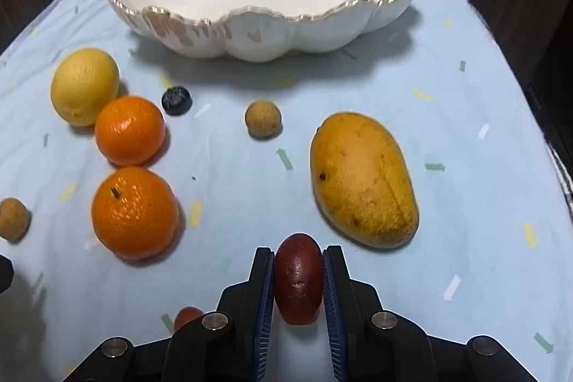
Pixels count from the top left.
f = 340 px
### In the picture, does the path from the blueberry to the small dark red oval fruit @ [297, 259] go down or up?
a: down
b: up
a: down

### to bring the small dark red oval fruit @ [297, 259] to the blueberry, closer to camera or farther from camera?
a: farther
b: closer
a: farther

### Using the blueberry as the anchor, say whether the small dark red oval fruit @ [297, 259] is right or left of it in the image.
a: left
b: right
b: right

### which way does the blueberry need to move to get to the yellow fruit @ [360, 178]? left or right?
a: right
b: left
a: right

